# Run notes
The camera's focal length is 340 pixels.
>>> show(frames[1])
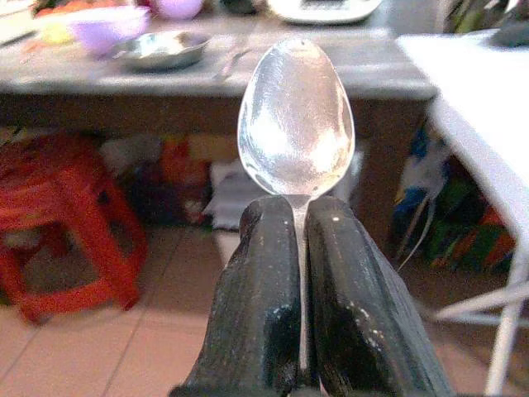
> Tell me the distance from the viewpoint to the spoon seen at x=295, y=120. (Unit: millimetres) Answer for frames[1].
roughly 120 millimeters
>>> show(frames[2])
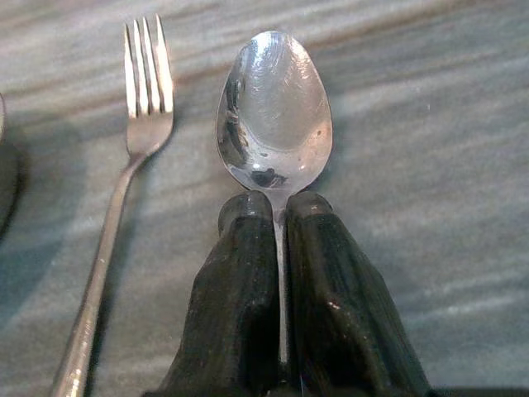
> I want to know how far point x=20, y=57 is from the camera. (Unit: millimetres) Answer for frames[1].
roughly 639 millimeters
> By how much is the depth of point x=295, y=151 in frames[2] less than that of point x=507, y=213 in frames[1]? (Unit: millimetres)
179 millimeters
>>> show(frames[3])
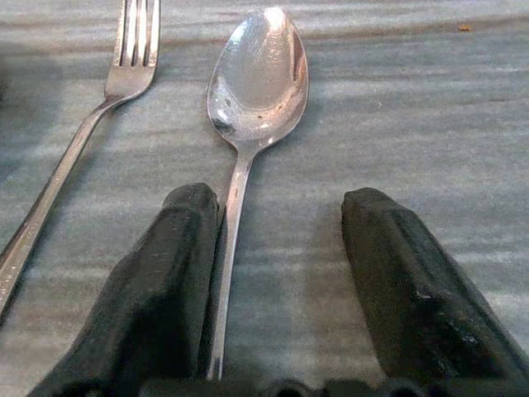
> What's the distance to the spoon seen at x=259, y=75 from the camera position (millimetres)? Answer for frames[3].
roughly 133 millimeters
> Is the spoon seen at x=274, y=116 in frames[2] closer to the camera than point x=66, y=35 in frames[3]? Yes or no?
yes
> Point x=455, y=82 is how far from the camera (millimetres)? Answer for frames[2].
roughly 123 millimeters
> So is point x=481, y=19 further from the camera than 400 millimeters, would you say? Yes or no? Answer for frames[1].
yes
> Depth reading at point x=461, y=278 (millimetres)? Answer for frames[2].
roughly 84 millimeters
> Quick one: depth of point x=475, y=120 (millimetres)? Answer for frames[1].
roughly 373 millimeters
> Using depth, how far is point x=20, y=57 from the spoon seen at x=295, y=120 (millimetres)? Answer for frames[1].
roughly 740 millimeters
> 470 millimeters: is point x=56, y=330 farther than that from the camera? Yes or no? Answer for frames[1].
yes
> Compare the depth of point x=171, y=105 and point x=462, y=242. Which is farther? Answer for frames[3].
point x=171, y=105
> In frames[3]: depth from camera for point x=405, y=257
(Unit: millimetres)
roughly 70 millimeters
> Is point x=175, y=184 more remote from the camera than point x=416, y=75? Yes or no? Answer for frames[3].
no
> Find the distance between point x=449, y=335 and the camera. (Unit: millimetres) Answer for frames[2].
roughly 78 millimeters
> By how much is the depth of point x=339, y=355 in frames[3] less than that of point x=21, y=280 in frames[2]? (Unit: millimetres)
39 millimeters
